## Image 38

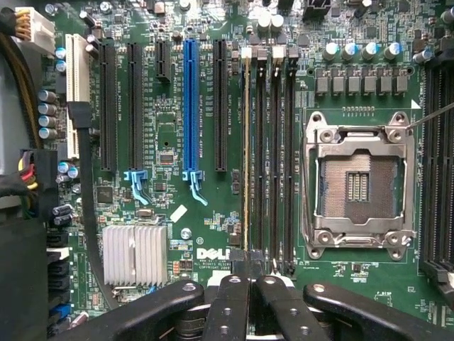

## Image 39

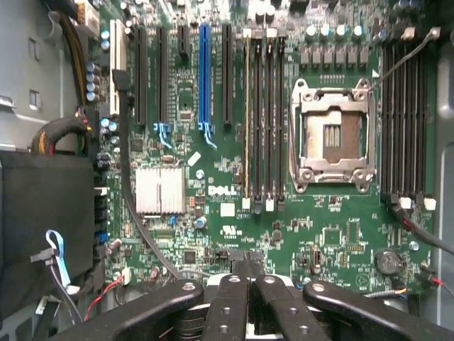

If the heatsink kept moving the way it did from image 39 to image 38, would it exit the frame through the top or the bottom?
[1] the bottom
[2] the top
1
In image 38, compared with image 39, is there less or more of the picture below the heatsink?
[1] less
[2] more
1
